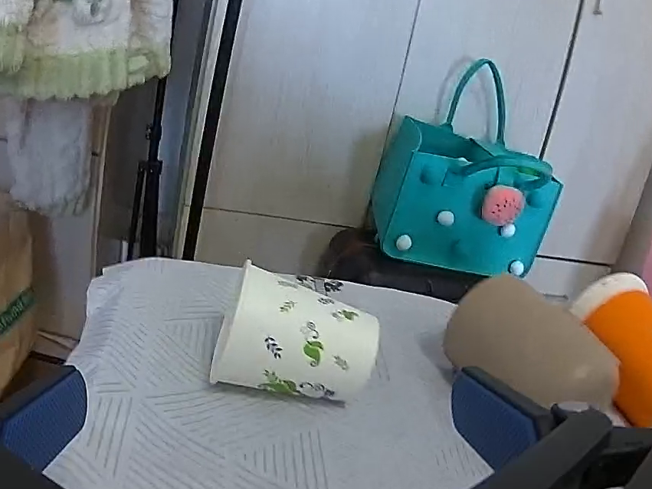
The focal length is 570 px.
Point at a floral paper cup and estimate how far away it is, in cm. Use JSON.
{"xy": [295, 340], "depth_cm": 28.3}
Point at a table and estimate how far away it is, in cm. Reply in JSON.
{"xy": [257, 455], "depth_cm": 26.2}
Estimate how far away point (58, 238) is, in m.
1.15
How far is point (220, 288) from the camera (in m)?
0.40
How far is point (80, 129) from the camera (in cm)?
94.0
